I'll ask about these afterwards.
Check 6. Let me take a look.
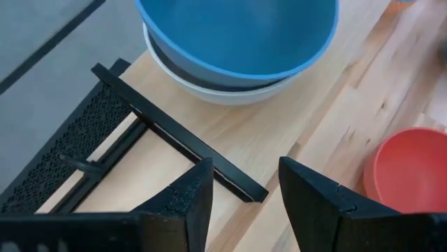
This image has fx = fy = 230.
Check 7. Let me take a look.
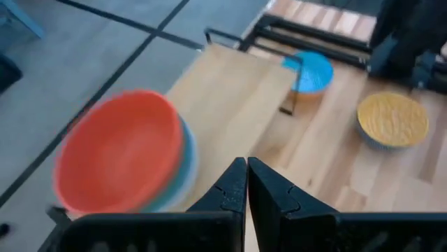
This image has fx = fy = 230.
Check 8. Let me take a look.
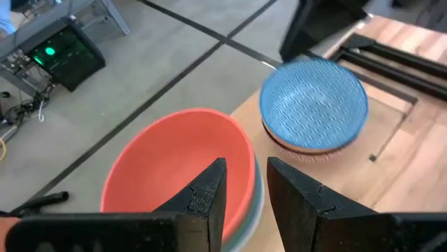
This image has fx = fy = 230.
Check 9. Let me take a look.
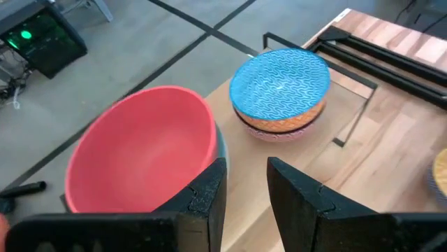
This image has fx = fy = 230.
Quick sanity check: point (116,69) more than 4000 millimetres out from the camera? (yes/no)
no
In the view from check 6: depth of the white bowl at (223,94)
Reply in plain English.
It's roughly 175 millimetres from the lens.
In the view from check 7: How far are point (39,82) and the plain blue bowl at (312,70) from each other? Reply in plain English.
Approximately 2351 millimetres.
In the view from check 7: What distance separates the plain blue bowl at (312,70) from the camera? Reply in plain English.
It's roughly 529 millimetres from the lens.
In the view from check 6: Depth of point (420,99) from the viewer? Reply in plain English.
Its depth is about 408 millimetres.
